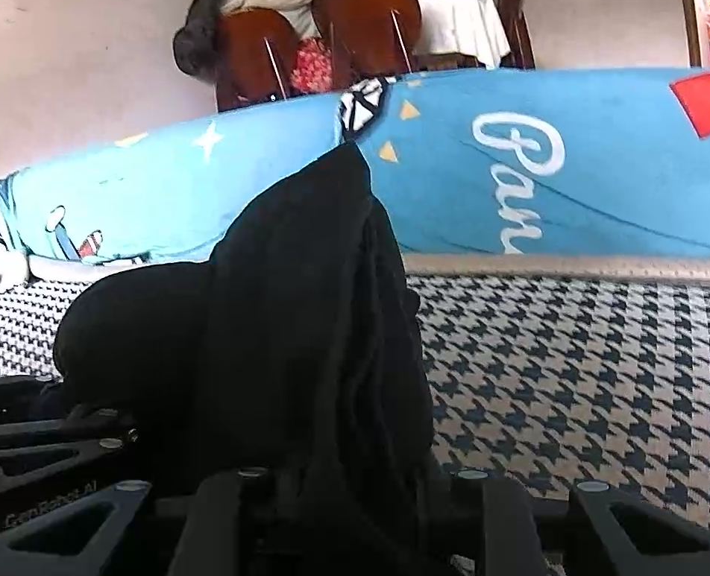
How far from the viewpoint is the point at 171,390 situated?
17.5 cm

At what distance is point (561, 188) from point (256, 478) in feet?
1.453

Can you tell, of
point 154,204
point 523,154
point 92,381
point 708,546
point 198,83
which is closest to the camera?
point 708,546

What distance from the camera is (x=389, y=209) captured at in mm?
546

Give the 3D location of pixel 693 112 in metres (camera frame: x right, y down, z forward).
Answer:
(0.292, -0.157, 0.401)

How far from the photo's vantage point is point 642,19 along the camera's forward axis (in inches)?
129.74

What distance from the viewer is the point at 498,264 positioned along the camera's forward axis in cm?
48.8

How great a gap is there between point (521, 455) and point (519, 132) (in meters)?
0.306

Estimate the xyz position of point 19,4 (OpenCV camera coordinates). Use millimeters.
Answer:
(-965, -837, 1245)

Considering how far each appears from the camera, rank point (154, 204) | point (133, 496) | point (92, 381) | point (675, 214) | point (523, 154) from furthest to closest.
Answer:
1. point (154, 204)
2. point (523, 154)
3. point (675, 214)
4. point (92, 381)
5. point (133, 496)

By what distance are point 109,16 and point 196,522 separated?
75.76 inches

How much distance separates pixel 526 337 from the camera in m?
0.385

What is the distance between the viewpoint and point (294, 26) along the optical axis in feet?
5.818

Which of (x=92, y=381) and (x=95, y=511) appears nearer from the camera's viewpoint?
(x=95, y=511)

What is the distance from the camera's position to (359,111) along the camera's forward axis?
0.550 meters

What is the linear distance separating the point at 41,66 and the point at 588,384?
64.88 inches

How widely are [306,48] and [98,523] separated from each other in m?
1.945

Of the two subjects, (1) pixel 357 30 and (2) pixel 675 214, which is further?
(1) pixel 357 30

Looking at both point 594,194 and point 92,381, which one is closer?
point 92,381

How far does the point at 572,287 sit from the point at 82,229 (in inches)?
27.54

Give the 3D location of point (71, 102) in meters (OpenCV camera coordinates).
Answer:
(-0.859, -0.576, 1.475)

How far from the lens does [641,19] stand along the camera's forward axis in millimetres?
3299

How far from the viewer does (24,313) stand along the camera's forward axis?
0.664 metres
